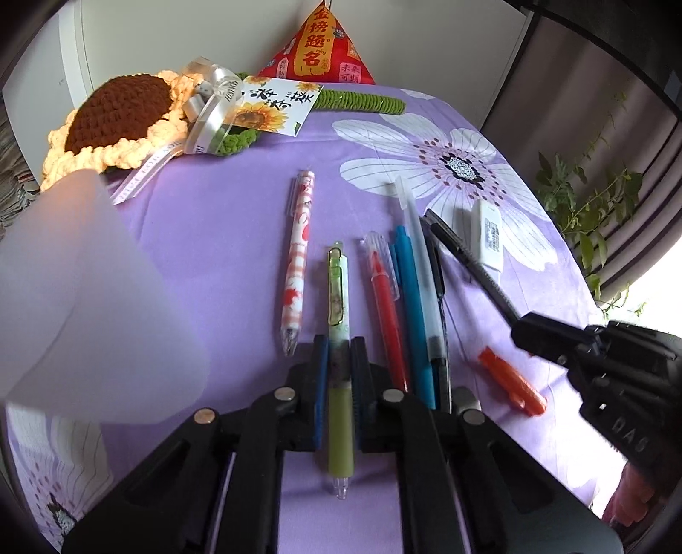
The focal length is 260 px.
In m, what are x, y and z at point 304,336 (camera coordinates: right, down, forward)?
(-0.020, 0.029, 0.130)

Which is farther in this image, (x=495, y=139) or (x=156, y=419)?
(x=495, y=139)

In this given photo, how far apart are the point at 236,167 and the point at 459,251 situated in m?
0.176

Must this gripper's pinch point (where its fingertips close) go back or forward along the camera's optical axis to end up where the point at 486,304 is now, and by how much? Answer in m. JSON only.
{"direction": "forward", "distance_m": 0.027}

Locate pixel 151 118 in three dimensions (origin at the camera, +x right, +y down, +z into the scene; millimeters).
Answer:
(-170, -142, 152)

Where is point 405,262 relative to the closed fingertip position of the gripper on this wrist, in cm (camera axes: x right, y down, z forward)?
(3.7, -4.4, 2.2)

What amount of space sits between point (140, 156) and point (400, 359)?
9.07 inches

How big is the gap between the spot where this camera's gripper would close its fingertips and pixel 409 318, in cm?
4.0

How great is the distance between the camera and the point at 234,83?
162mm

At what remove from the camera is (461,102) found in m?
0.564

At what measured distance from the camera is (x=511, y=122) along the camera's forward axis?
579 millimetres

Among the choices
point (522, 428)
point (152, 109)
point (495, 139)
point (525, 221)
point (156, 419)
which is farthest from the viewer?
point (495, 139)

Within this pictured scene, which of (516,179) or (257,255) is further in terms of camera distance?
(516,179)

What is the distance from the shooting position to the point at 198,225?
0.153 meters

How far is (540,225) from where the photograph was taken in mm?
219

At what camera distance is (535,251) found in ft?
0.642

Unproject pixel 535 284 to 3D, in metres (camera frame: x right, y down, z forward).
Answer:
(0.161, 0.005, 0.175)

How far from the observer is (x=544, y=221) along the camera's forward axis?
0.226 meters

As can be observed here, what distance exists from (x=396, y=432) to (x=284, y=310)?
0.083 meters

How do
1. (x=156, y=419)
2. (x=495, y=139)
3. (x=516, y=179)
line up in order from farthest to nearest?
(x=495, y=139), (x=516, y=179), (x=156, y=419)

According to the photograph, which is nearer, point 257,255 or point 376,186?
point 257,255

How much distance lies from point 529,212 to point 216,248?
0.971ft

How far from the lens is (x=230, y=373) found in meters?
0.114

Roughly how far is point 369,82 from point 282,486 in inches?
18.74

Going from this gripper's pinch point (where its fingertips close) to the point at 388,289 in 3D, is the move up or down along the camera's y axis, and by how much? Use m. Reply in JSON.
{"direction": "up", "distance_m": 0.029}

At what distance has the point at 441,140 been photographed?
0.257 metres

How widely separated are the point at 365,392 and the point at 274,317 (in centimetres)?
7.0
